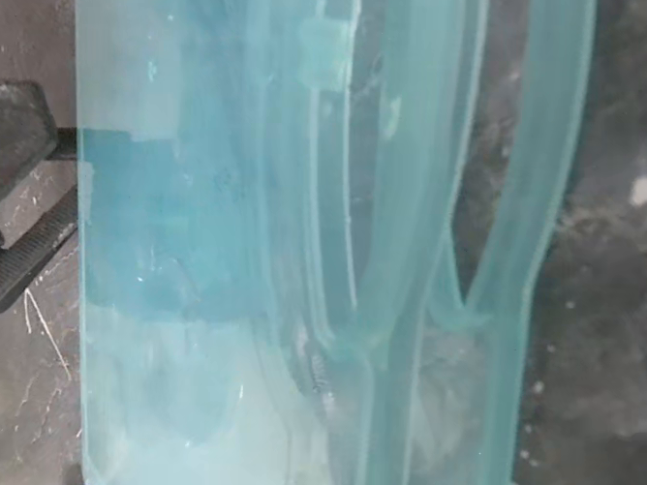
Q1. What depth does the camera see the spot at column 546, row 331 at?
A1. 11.1cm

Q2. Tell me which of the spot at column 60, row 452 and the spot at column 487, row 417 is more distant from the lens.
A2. the spot at column 60, row 452

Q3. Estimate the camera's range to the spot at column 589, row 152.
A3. 10.4cm

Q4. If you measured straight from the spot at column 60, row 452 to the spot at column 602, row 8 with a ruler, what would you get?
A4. 28.4cm

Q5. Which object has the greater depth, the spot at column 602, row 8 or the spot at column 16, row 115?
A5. the spot at column 16, row 115

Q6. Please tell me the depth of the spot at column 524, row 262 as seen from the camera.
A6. 11.2cm

